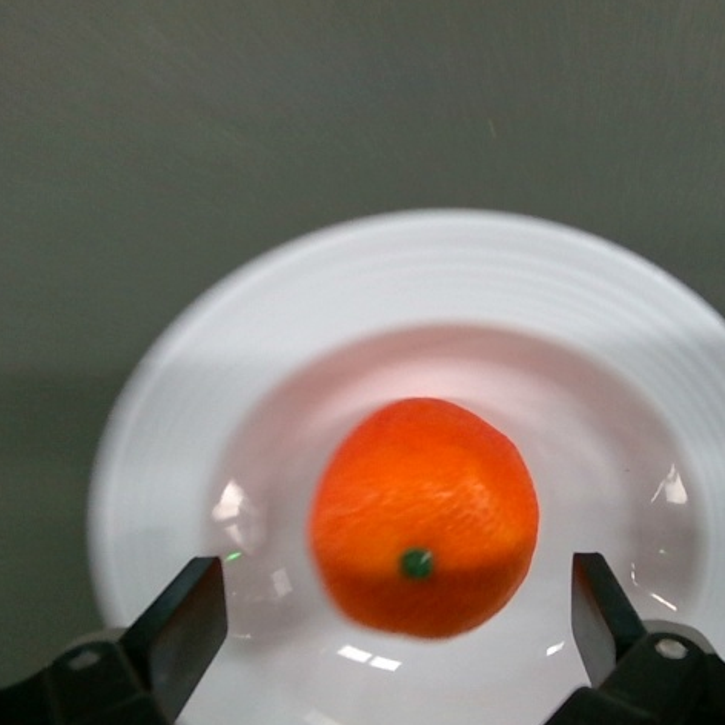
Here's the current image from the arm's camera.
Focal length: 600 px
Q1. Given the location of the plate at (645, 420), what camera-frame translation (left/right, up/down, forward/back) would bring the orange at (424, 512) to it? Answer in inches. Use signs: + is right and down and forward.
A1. [2.8, -0.8, 1.7]

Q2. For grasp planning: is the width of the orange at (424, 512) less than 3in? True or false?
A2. True.

